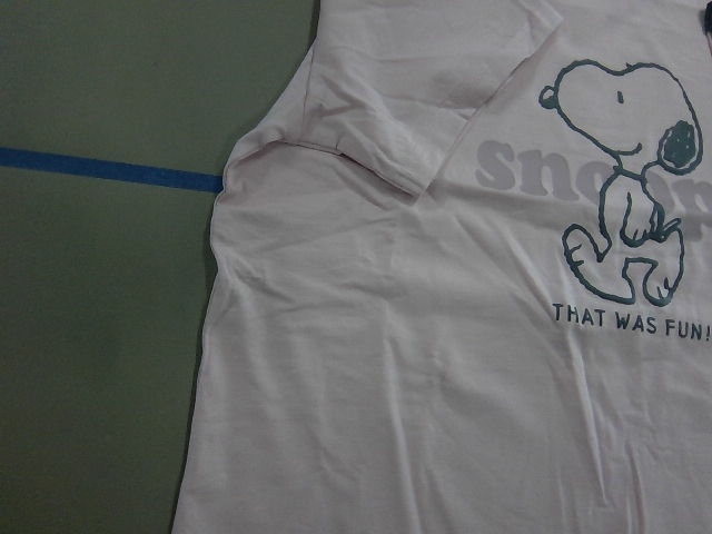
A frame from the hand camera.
Q1. What's the range from the camera to the spot at pixel [415, 419]? Round it. Say it as you would aloud.
A1. twenty-eight centimetres

Q2. Estimate the camera's range to the spot at pixel [39, 286]. Round it. Say it as you would aloud.
A2. twenty-six centimetres

Q3. Please identify which of the spot at pixel [299, 391] and the spot at pixel [649, 324] is nearest the camera.
A3. the spot at pixel [299, 391]

Q4. Estimate the camera's range to the spot at pixel [272, 68]. Round it. Say it as you would aloud.
A4. thirty-one centimetres

